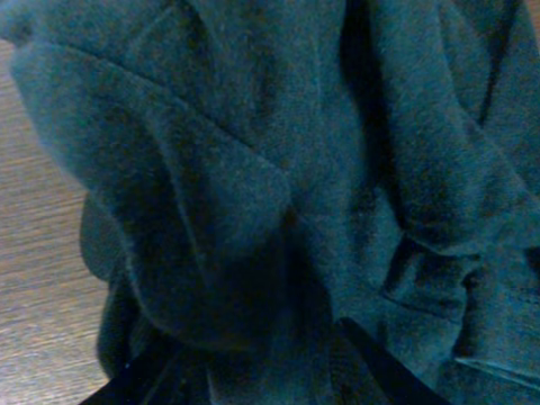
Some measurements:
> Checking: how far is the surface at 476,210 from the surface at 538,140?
About 3.9 cm.
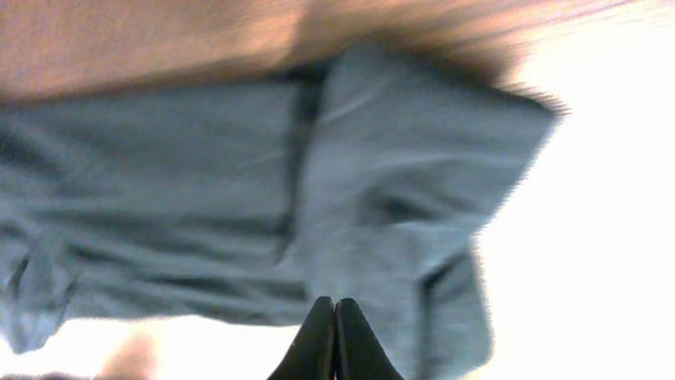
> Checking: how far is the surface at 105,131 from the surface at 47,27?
About 7.2 cm.
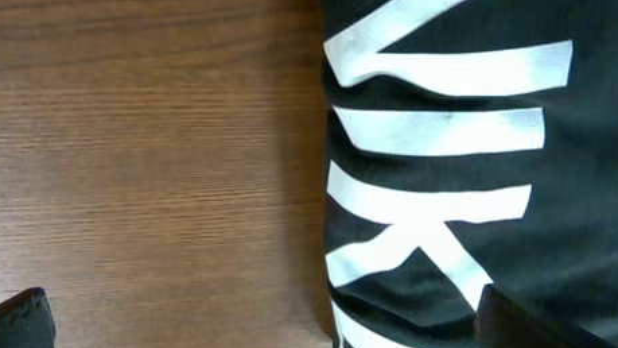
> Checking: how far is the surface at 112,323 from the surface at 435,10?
About 19.1 cm.
